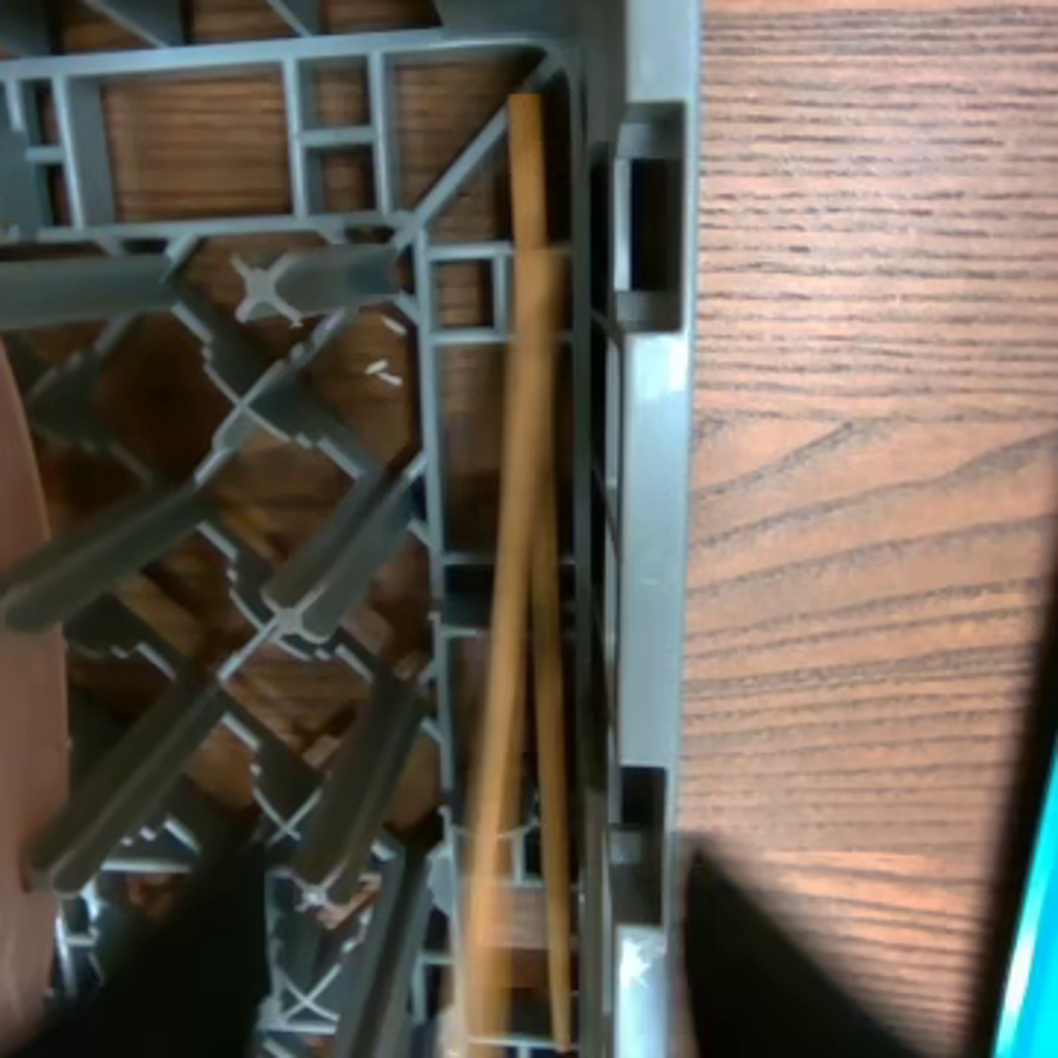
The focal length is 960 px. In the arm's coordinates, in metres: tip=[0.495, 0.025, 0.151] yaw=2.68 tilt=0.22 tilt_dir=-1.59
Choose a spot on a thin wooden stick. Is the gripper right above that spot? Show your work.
Thin wooden stick: at (539, 277)
Spot straight below the gripper: (529, 540)
Error right in the image ~ 0.000 m
Error up in the image ~ 0.058 m
Image right, in the arm's axes = (cos(yaw), sin(yaw)) = (cos(2.68), sin(2.68)) = (-0.895, 0.445)
Image up, in the arm's axes = (-sin(yaw), cos(yaw)) = (-0.445, -0.895)
Move = error right * image right + error up * image up = 0.000 * (-0.895, 0.445) + 0.058 * (-0.445, -0.895) = (-0.026, -0.052) m
Target = tip + move = (0.495, 0.025) + (-0.026, -0.052) = (0.469, -0.027) m
Length of the move = sqrt((-0.026)**2 + (-0.052)**2) = 0.058 m
Lined up (within 0.02 m)? 0.058 >= 0.02, so no
